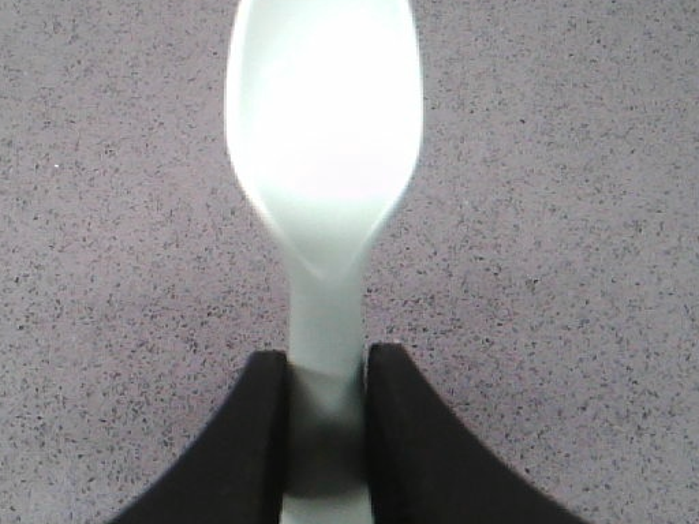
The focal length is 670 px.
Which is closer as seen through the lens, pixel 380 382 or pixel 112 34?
pixel 380 382

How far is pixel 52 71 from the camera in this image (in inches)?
16.71

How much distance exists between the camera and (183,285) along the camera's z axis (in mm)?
385

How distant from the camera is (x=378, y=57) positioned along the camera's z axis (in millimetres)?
107

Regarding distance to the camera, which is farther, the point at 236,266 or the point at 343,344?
the point at 236,266

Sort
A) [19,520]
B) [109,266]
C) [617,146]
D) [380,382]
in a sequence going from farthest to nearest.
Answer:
1. [617,146]
2. [109,266]
3. [19,520]
4. [380,382]

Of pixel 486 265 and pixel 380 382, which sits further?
pixel 486 265

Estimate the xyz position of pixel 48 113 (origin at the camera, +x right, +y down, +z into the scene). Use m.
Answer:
(-0.189, -0.093, 0.415)

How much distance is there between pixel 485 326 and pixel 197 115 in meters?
0.218

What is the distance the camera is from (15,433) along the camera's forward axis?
13.99 inches

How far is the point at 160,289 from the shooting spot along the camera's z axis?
38.4cm

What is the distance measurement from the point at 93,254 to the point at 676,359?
0.334 m

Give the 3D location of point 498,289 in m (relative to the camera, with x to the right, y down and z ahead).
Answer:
(0.086, 0.016, 0.396)

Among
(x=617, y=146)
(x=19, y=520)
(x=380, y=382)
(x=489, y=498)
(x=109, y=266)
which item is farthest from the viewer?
(x=617, y=146)

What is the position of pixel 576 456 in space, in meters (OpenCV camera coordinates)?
(0.119, 0.102, 0.369)

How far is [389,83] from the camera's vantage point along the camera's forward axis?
10.8 cm

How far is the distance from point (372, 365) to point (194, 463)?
1.41 inches

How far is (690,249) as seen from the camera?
1.345 ft

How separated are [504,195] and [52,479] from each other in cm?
29.6

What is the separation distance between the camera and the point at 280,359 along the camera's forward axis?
0.110 metres

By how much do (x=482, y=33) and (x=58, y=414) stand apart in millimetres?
351

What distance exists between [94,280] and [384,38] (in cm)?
31.8

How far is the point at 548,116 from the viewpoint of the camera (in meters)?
0.434
